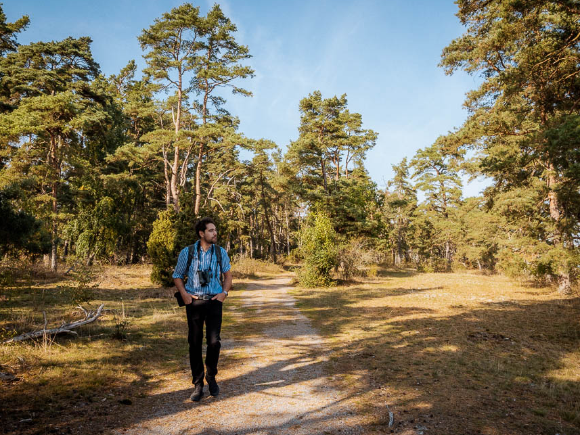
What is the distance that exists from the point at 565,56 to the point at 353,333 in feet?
31.0

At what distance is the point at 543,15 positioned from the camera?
37.0 ft

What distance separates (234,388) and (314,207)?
2021 centimetres

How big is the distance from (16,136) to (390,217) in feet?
150

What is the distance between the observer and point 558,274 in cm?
1302

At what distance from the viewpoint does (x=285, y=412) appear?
147 inches

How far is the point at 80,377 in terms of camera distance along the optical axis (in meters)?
4.61

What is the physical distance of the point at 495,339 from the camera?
7.02 m

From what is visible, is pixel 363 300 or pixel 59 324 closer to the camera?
pixel 59 324

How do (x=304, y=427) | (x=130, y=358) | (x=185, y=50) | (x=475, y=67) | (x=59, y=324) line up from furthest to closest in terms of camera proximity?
(x=185, y=50), (x=475, y=67), (x=59, y=324), (x=130, y=358), (x=304, y=427)

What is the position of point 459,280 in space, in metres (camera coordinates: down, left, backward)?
(4.46, -12.04, -21.96)

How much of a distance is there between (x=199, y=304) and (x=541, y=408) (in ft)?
14.6

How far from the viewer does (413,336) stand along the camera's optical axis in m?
7.53

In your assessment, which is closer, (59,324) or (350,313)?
(59,324)

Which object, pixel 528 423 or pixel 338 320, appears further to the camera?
pixel 338 320

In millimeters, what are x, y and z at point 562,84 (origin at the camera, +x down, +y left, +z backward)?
(-4681, -9617, -11046)

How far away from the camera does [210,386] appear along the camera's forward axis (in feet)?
13.6

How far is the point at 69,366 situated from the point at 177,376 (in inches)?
62.4

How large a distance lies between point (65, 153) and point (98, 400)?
19.5 m

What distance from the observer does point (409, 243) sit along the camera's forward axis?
55.6 meters

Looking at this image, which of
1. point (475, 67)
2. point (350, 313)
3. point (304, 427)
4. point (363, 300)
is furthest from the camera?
point (475, 67)

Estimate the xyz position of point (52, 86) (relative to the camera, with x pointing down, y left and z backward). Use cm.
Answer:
(-947, 1716, -2522)

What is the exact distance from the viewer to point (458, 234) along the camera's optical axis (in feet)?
108
